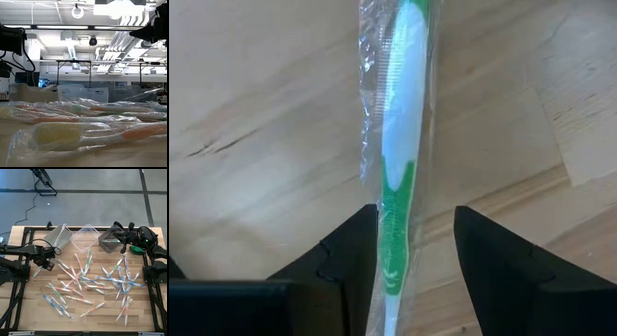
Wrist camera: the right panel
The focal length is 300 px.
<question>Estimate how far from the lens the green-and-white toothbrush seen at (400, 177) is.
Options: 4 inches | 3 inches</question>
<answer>4 inches</answer>
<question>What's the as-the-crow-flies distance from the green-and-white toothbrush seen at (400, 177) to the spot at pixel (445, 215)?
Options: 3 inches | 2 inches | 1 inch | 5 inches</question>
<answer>1 inch</answer>
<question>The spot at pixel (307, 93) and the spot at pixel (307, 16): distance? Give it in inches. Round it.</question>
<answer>1 inch</answer>
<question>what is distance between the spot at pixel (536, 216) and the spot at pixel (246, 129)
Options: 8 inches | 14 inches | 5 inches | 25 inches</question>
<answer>5 inches</answer>
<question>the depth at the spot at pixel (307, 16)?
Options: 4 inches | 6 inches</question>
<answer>4 inches</answer>
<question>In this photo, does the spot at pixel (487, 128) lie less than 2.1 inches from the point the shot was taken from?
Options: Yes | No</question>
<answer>No</answer>
